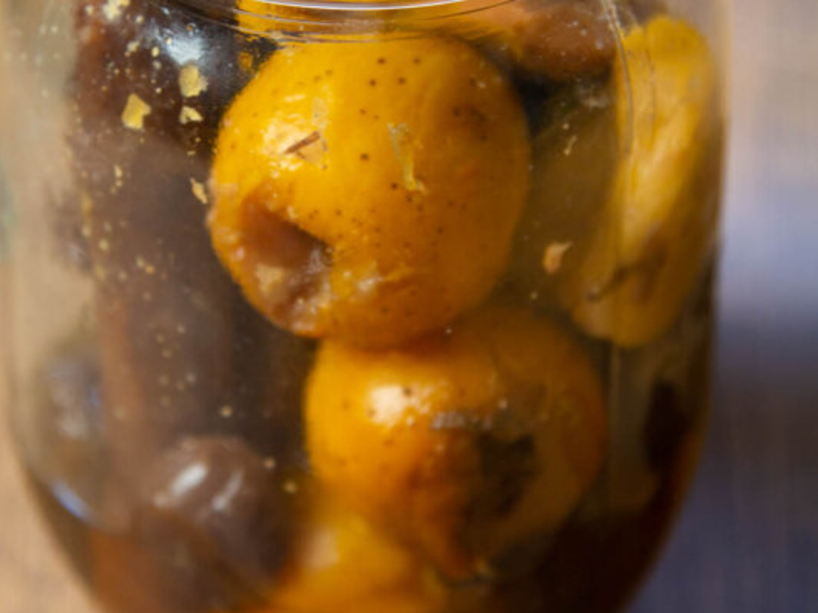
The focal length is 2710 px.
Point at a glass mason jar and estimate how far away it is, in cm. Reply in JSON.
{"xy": [365, 124], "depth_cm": 27.6}
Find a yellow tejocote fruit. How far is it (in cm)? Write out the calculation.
Location: (652, 187)
Edge pixels: (624, 346), (684, 23)
Size in the image = √((684 - 624)² + (346 - 23)²) = 329 px
True size ≈ 3.6 cm
Distance = focal length × true size / size in the image = 2710 × 3.6 / 329 = 29.7 cm
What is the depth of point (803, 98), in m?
0.399
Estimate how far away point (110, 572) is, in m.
0.322
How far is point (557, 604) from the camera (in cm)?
31.4
